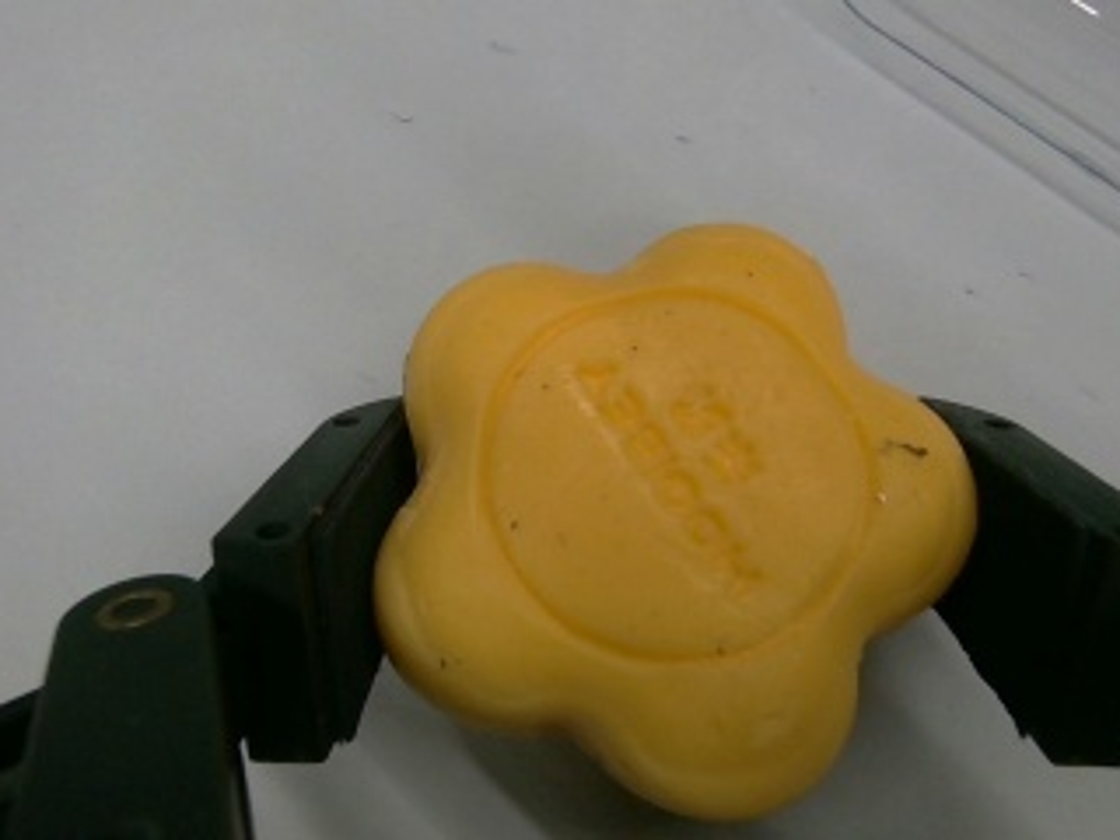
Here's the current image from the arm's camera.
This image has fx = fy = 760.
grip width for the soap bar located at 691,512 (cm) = 5.2
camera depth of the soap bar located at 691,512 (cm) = 7.2
